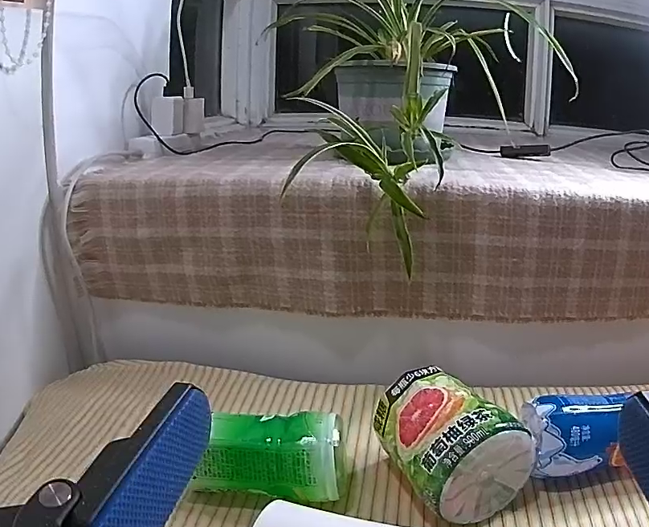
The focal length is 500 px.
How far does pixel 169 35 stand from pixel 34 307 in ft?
1.698

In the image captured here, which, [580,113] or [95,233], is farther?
[580,113]

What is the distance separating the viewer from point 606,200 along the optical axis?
411mm

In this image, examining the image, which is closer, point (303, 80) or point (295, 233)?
point (295, 233)

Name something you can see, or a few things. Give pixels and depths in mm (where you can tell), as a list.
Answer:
- green bottle [271, 459]: 311 mm
- potted plant [396, 98]
- grapefruit-label bottle [456, 451]: 274 mm

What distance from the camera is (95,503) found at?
0.233 feet

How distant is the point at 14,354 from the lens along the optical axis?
44.4cm

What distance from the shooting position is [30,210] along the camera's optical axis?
466 mm

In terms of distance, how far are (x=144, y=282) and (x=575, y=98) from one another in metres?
1.088

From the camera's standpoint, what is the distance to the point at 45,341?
498 mm

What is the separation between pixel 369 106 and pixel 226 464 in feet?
1.317

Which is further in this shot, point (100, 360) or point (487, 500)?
point (100, 360)

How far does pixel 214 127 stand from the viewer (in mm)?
1037

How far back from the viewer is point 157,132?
0.660 m

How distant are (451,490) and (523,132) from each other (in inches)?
40.47

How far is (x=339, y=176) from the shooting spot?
1.516 ft

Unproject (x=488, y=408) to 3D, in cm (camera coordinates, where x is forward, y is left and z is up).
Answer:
(29.6, -10.3, -9.4)

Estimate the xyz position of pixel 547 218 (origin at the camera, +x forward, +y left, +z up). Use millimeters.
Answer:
(423, -204, 42)
